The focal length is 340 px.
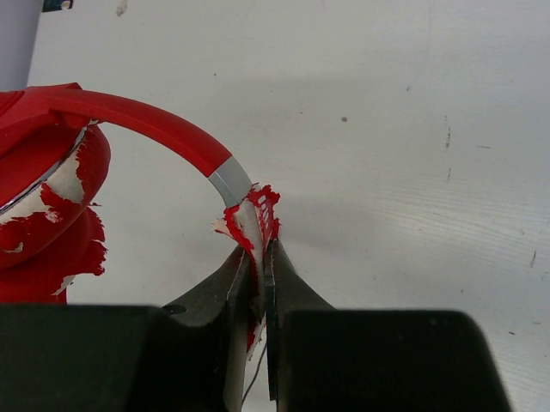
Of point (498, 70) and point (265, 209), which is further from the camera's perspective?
point (498, 70)

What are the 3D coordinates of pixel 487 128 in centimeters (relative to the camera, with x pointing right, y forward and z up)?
(20.4, 32.0, 8.0)

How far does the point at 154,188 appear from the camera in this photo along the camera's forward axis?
20.31 inches

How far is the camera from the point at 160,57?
20.92 inches

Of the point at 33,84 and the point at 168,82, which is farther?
the point at 33,84

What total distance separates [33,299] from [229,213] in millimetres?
114

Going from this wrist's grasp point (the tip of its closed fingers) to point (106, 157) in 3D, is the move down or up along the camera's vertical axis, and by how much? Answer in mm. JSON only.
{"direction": "up", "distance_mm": 40}

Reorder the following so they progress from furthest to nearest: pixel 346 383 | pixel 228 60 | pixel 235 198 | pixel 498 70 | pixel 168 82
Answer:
pixel 168 82 > pixel 228 60 > pixel 498 70 > pixel 235 198 > pixel 346 383

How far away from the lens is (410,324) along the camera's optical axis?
0.034 meters

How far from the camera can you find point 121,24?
582mm

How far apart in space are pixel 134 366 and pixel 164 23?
0.614 meters

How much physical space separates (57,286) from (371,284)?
0.290 m

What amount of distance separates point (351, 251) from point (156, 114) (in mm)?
294

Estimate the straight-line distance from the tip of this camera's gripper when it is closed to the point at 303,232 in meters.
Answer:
0.253

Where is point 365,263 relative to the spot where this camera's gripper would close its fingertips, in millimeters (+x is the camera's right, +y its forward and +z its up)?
(104, 214, -40)

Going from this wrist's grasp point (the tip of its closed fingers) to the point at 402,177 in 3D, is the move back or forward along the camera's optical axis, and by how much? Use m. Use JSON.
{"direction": "forward", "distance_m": 0.203}

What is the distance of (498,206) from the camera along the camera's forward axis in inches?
12.28

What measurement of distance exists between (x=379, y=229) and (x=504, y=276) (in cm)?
12.0

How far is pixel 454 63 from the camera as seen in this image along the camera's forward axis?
13.29 inches

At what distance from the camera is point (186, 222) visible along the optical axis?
18.95 inches

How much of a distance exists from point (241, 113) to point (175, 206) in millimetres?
164

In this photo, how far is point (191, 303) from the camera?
0.255ft

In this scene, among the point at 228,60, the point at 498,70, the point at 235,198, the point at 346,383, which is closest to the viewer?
the point at 346,383

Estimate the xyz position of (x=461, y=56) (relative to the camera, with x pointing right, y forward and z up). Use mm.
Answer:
(188, 335, 156)

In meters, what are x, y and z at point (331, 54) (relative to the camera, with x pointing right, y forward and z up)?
(0.067, 0.399, 0.187)

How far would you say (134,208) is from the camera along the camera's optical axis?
53.2 cm

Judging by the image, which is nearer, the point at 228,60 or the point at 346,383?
the point at 346,383
